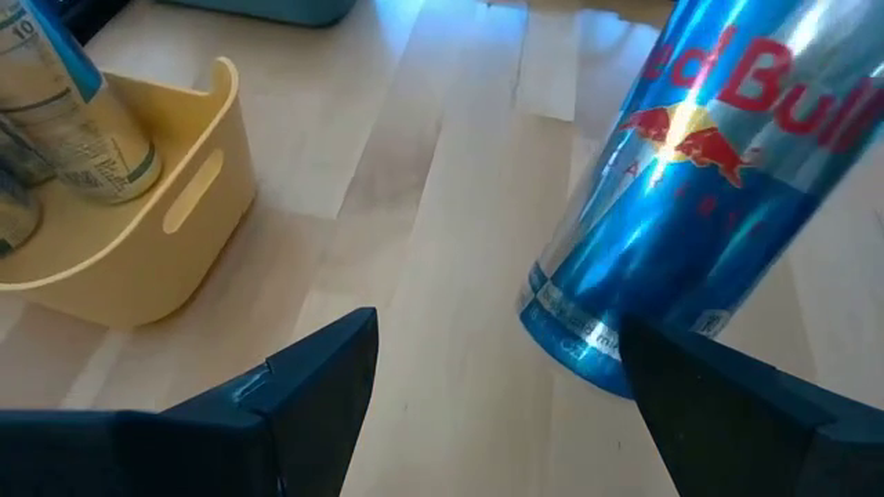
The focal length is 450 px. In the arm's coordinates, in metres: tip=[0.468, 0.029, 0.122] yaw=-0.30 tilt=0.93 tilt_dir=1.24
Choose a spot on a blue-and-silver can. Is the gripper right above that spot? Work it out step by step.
Blue-and-silver can: at (691, 193)
Spot straight below the gripper: (456, 436)
Error right in the image ≈ 0.040 m
Error up in the image ≈ 0.019 m
Image right, in the arm's axes = (cos(yaw), sin(yaw)) = (cos(-0.30), sin(-0.30)) = (0.955, -0.296)
Image up, in the arm's axes = (-sin(yaw), cos(yaw)) = (0.296, 0.955)
Move = error right * image right + error up * image up = 0.040 * (0.955, -0.296) + 0.019 * (0.296, 0.955) = (0.044, 0.006) m
New position = tip + move = (0.468, 0.029) + (0.044, 0.006) = (0.512, 0.035) m
Length of the move = sqrt(0.044^2 + 0.006^2) = 0.044 m
Lined up (within 0.02 m)? 0.044 >= 0.02, so no
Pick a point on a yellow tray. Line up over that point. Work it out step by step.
Yellow tray: at (152, 236)
Spot straight below the gripper: (456, 436)
Error right in the image ≈ -0.136 m
Error up in the image ≈ 0.067 m
Image right, in the arm's axes = (cos(yaw), sin(yaw)) = (cos(-0.30), sin(-0.30)) = (0.955, -0.296)
Image up, in the arm's axes = (-sin(yaw), cos(yaw)) = (0.296, 0.955)
Move = error right * image right + error up * image up = -0.136 * (0.955, -0.296) + 0.067 * (0.296, 0.955) = (-0.110, 0.104) m
New position = tip + move = (0.468, 0.029) + (-0.110, 0.104) = (0.358, 0.133) m
Length of the move = sqrt((-0.110)^2 + 0.104^2) = 0.151 m
Lined up before moving (within 0.02 m)? 0.151 >= 0.02, so no
